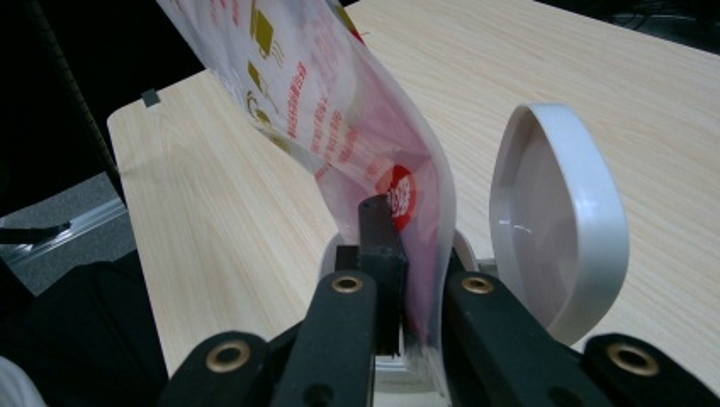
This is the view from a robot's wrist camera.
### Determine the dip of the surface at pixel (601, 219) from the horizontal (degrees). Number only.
25

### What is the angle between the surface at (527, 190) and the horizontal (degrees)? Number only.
83

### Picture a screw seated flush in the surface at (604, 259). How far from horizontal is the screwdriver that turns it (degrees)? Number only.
39

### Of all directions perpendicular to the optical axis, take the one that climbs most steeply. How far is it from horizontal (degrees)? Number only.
41

